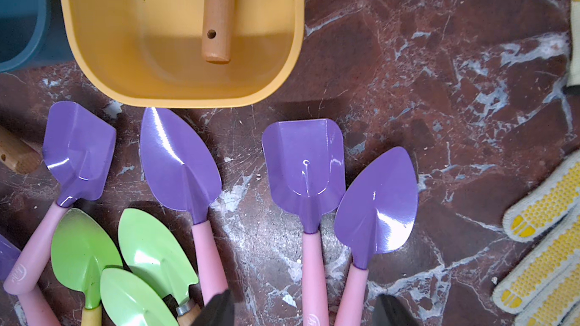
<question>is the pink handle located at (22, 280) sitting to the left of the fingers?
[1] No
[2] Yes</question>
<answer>2</answer>
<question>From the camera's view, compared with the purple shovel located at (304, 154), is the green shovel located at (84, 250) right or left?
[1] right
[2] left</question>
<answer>2</answer>
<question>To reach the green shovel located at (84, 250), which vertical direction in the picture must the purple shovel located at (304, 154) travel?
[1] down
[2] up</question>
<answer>1</answer>
